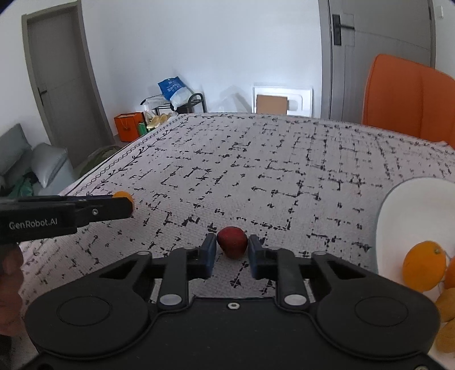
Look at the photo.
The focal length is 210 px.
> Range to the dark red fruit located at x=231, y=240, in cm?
13.8 centimeters
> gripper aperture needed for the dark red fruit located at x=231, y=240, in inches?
0.8 inches
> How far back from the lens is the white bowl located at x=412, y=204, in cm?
13.9 centimeters
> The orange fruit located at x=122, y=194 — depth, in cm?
17.3 centimeters
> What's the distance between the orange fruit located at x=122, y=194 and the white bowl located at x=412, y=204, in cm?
26.2 centimeters
